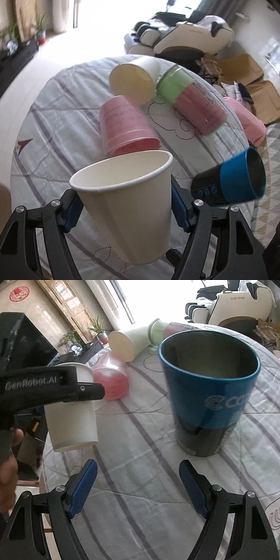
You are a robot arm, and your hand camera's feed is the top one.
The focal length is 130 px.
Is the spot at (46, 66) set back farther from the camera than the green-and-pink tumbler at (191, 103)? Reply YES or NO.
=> YES
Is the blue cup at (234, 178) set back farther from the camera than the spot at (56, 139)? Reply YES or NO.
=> NO
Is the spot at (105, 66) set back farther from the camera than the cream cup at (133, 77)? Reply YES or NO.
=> YES
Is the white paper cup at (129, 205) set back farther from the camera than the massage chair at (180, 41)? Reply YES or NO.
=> NO
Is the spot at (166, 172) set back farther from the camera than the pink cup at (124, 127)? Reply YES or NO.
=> NO
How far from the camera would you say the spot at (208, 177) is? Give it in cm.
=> 16.2 cm
